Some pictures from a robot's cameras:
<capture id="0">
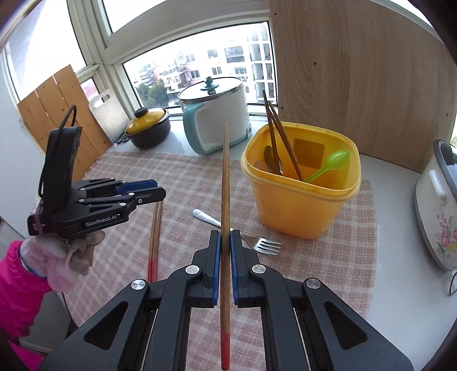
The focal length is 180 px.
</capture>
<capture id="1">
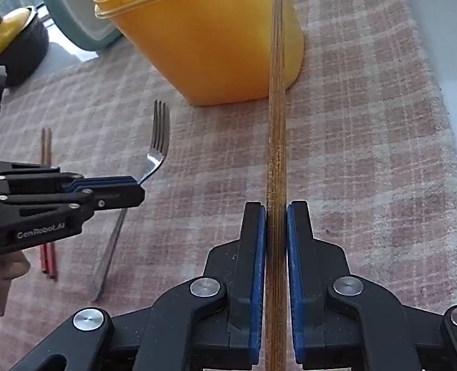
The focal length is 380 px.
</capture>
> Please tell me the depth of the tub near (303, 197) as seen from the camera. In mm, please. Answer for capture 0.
170 millimetres
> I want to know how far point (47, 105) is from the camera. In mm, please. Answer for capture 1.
506 millimetres
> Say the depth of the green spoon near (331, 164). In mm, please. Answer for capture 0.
210 millimetres
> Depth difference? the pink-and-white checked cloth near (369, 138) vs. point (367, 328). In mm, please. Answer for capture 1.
189 millimetres
